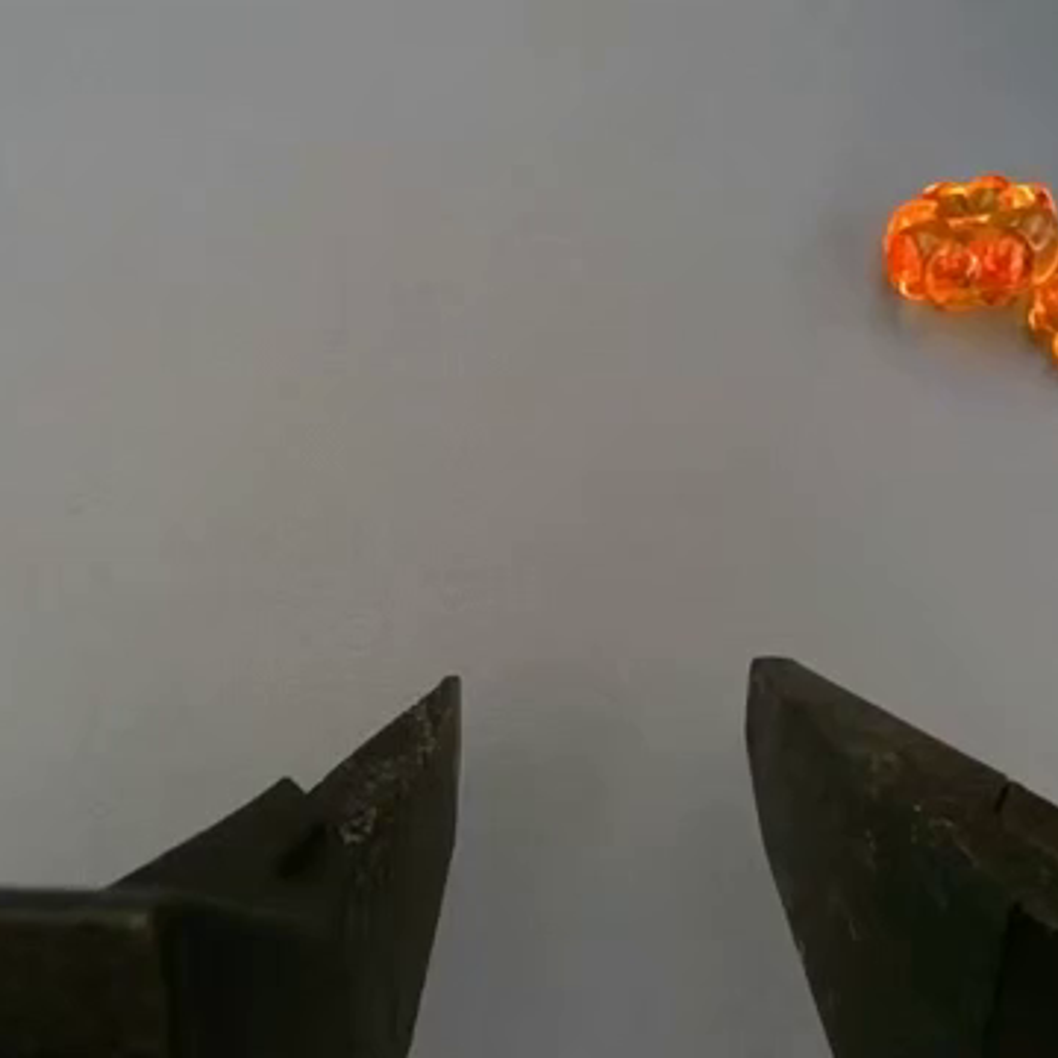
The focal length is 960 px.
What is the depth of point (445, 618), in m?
0.14
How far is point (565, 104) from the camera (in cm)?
16.9
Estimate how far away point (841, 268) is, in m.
0.16
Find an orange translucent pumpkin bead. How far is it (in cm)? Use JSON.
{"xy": [974, 236], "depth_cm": 14.7}
